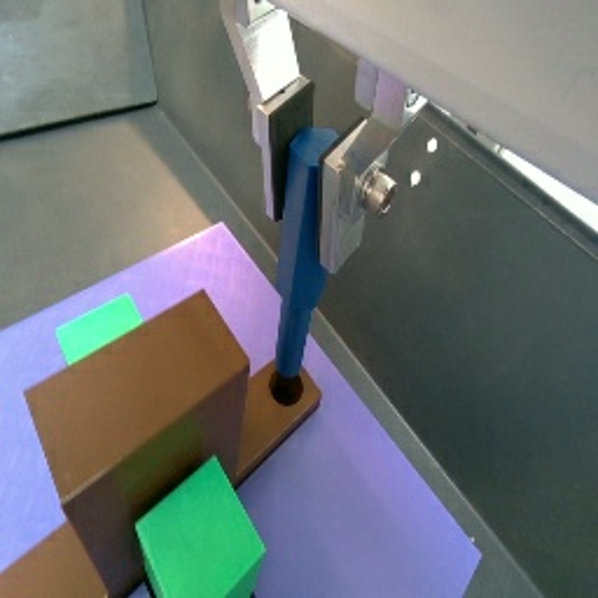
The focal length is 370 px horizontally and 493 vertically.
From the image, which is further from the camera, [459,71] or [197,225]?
[197,225]

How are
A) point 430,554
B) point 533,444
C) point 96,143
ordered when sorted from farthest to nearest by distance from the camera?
point 96,143 > point 533,444 > point 430,554

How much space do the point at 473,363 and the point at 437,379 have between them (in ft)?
0.09

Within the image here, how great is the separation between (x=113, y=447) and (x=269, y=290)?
0.16 metres

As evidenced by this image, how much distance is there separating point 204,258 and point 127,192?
153mm

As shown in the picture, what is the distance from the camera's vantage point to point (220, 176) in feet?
1.28

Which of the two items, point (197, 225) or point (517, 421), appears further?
point (197, 225)

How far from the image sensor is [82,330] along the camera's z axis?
0.14 metres

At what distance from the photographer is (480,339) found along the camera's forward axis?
240 millimetres

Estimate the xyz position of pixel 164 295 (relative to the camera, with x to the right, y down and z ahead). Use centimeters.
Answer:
(-8.1, -0.2, 23.2)

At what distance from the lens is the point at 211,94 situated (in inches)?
15.01

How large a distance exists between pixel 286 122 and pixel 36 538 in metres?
0.17

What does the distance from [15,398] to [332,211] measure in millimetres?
173

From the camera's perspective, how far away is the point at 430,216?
0.823 feet

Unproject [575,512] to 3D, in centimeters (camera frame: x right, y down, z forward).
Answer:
(17.0, 9.6, 21.7)

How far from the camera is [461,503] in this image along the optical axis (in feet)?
0.84

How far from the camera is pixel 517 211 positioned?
217mm

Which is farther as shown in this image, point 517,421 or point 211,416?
point 517,421

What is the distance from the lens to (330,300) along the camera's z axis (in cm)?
31.6

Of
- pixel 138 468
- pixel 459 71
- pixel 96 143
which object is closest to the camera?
pixel 459 71

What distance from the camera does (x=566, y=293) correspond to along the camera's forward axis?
0.21m

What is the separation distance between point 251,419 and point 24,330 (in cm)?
13.2

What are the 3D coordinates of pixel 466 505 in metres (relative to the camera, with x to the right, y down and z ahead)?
(0.123, 0.110, 0.256)
